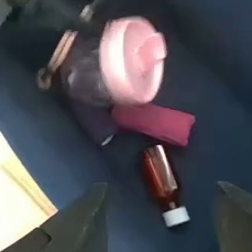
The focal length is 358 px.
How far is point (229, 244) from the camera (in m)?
0.09
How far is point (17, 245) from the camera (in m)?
0.07
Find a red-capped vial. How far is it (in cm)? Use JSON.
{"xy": [161, 186], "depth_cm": 44.4}
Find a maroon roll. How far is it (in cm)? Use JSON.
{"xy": [156, 123], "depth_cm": 47.1}
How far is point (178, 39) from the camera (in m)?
0.52
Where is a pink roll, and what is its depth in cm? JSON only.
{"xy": [132, 50], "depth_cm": 34.5}
